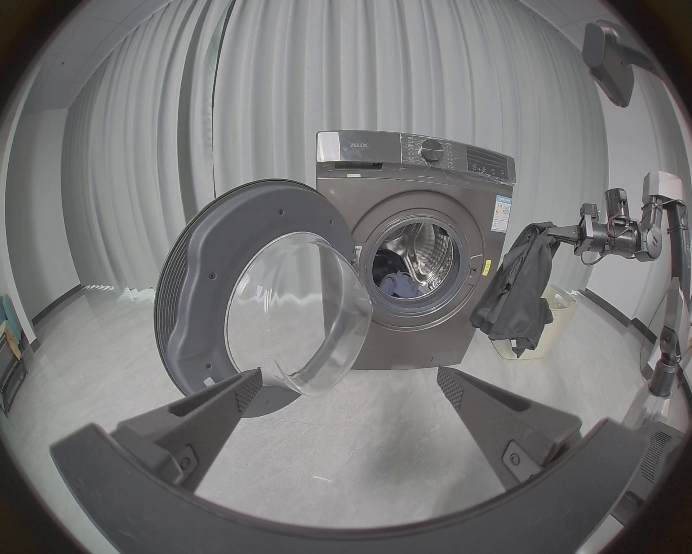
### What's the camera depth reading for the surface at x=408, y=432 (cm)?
about 49.2 cm

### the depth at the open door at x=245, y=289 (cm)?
about 23.1 cm

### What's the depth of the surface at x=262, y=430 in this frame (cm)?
about 48.4 cm

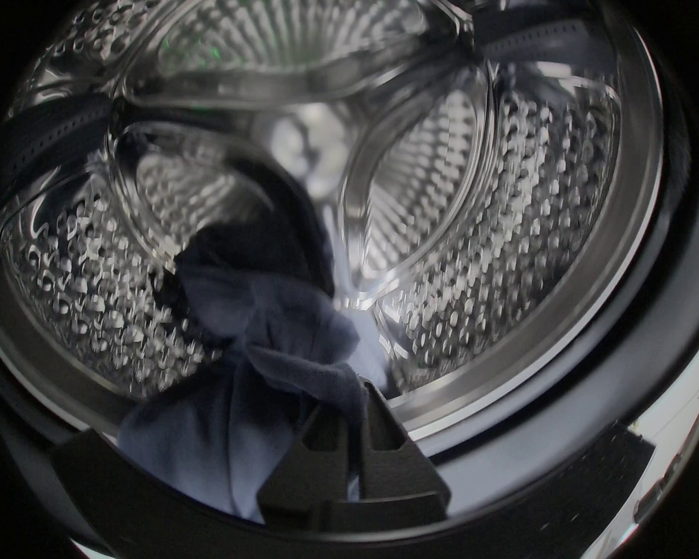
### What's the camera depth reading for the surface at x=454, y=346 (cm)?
about 22.2 cm

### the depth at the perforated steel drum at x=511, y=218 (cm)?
about 19.4 cm

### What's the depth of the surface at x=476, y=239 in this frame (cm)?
about 24.2 cm

